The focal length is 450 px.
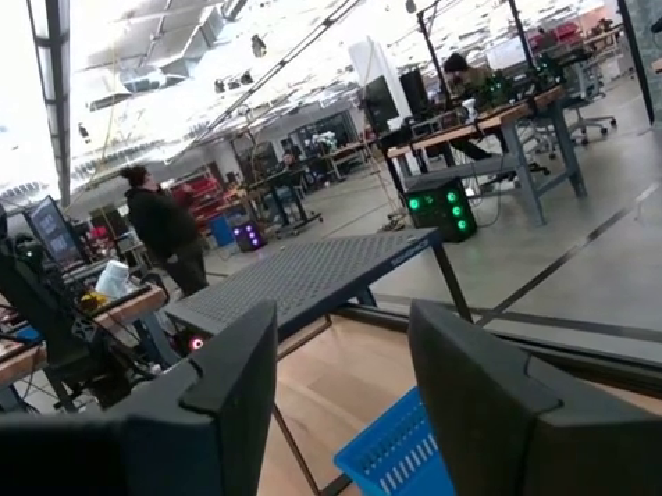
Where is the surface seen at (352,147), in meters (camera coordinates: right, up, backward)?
(0.219, 1.056, -4.776)

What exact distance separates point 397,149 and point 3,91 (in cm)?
331.8

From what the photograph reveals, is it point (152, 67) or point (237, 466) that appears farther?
point (152, 67)

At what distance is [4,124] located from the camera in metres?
3.785

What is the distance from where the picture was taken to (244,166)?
4.733 m

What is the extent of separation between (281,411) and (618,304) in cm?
194.5

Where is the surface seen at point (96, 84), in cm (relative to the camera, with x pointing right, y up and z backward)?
(-225.8, 158.0, -419.9)

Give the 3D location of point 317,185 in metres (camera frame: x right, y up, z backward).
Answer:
(-0.153, 0.691, -4.987)

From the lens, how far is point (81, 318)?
2.062 ft

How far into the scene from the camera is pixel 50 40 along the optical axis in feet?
9.175

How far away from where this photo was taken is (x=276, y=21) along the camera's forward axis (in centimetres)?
445.5

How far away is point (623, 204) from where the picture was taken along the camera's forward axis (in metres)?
3.013

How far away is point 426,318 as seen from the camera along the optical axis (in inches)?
3.80

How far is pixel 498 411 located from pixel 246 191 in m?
4.705

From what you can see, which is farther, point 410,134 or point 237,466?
point 410,134

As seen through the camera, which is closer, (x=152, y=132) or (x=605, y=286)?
(x=605, y=286)

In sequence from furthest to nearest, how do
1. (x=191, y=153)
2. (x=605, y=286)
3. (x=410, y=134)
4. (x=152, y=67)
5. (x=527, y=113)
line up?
(x=191, y=153)
(x=152, y=67)
(x=410, y=134)
(x=527, y=113)
(x=605, y=286)

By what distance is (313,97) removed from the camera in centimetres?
479.1

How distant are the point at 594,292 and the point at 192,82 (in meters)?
3.971

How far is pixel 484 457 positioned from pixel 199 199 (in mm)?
4794

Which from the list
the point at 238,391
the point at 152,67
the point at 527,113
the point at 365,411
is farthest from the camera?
the point at 152,67

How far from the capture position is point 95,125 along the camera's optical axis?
430.1 centimetres

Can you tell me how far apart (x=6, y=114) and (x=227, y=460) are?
4832 mm
